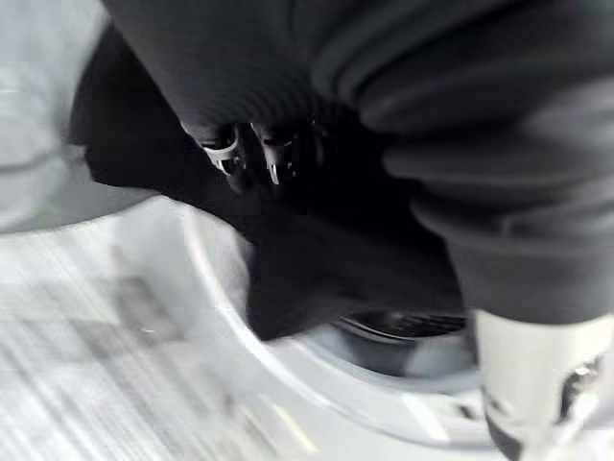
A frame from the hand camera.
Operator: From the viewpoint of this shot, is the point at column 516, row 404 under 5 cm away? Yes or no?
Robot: no
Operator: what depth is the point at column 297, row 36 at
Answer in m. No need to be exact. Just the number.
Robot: 0.06
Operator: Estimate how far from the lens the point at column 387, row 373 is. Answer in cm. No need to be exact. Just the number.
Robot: 33
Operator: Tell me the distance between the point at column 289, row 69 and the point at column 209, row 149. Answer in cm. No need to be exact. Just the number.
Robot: 5
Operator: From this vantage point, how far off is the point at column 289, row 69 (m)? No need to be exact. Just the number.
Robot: 0.07
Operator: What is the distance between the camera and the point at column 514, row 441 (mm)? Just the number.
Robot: 90
